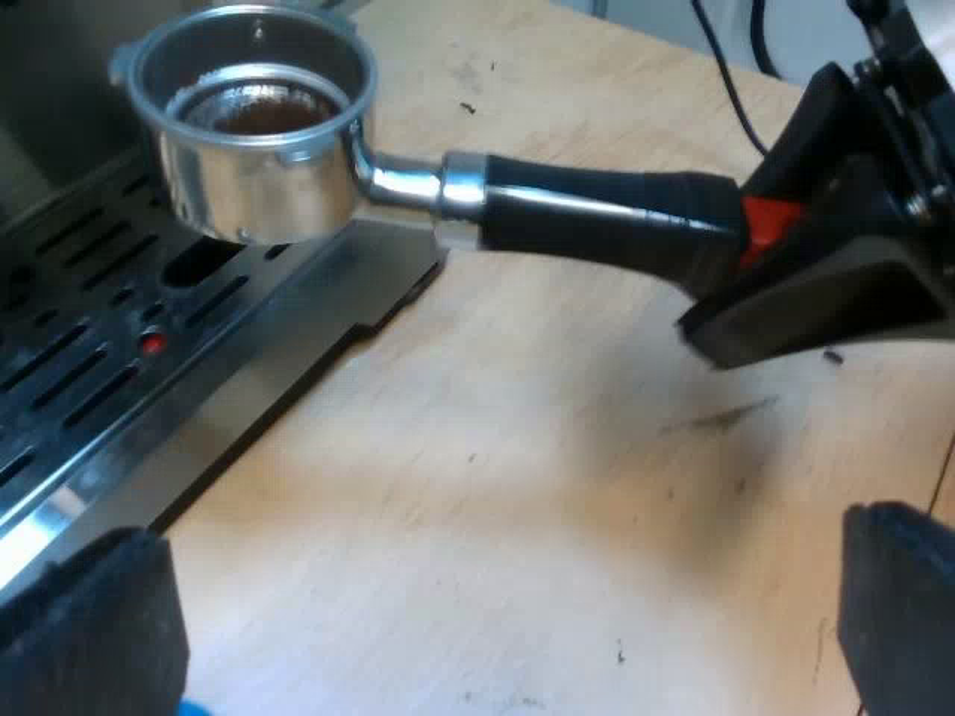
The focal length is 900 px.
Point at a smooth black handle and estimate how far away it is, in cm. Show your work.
Location: (675, 227)
Endpoints: (483, 211), (746, 240)
Apparent size = √((746 − 483)² + (240 − 211)²) = 265 px
Physical size ≈ 6.8 cm
Distance = focal length × physical size / apparent size = 900 × 6.8 / 265 = 23.1 cm
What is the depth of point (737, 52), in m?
1.269
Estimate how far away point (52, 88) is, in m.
0.376
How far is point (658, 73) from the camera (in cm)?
62.0
